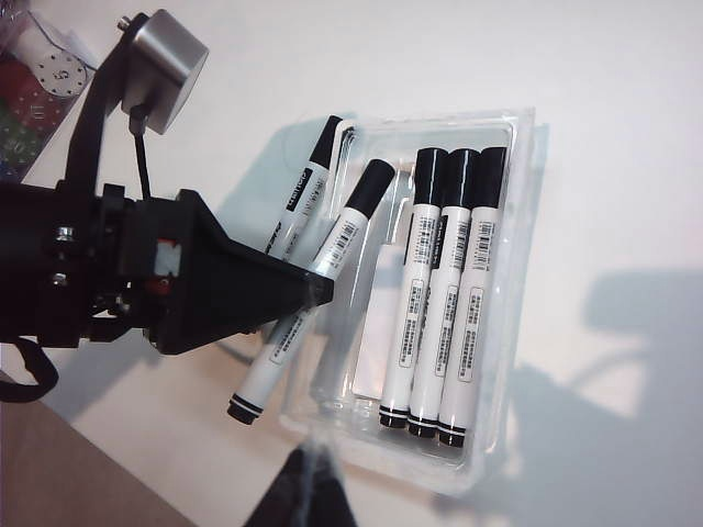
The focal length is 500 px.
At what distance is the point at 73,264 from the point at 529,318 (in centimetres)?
19.4

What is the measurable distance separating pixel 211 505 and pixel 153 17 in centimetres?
26.4

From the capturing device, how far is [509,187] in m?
0.229

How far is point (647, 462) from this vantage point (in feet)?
0.677

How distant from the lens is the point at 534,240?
246 millimetres

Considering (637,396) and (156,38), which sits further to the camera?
(637,396)

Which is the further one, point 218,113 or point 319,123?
point 218,113

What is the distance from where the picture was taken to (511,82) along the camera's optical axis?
26.9 centimetres

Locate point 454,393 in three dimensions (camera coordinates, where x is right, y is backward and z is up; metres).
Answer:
(0.045, -0.232, -0.061)

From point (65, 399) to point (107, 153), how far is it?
0.203 metres

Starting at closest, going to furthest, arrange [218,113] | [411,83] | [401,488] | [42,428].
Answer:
1. [401,488]
2. [411,83]
3. [218,113]
4. [42,428]

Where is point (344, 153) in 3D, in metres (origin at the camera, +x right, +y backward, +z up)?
(-0.008, -0.309, 0.067)

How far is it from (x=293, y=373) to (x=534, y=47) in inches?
8.85

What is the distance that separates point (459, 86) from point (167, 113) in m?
0.162

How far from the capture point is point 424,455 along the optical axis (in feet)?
0.730

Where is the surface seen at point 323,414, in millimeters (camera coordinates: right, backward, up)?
(-19, -279, -85)

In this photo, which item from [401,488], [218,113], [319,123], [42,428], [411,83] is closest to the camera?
[401,488]

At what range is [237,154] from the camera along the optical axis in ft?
1.164

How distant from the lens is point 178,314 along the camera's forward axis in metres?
0.181

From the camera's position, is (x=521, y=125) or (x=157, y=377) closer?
(x=521, y=125)

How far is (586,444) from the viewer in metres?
0.218

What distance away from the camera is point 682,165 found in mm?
223

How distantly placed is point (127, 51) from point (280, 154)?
15.5cm
